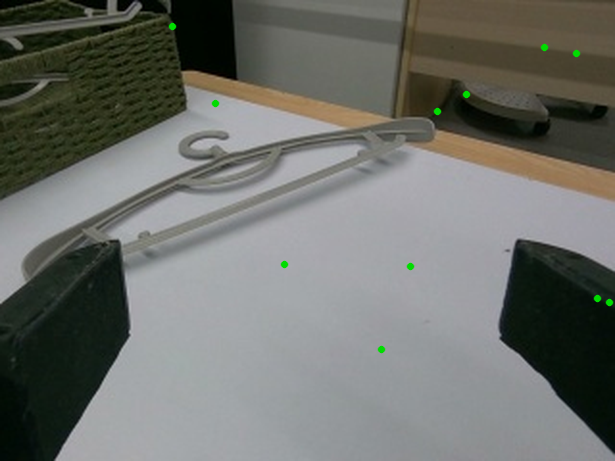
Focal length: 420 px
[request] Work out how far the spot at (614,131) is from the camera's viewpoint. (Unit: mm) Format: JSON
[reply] {"estimate_mm": 1748}
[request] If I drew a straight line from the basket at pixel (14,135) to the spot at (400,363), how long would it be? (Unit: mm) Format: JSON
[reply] {"estimate_mm": 413}
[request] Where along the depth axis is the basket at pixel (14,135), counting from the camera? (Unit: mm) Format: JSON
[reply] {"estimate_mm": 393}
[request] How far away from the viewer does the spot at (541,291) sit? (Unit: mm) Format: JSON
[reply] {"estimate_mm": 86}
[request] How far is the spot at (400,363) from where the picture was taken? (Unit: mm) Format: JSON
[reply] {"estimate_mm": 263}
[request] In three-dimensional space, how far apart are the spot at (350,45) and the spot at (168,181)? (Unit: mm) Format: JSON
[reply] {"estimate_mm": 1305}
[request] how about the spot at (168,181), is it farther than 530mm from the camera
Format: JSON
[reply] {"estimate": false}
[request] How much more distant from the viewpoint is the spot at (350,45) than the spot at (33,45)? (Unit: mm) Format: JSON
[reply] {"estimate_mm": 924}
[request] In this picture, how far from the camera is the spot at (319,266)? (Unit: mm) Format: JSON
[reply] {"estimate_mm": 329}
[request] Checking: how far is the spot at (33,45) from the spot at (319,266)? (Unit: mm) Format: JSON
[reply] {"estimate_mm": 584}
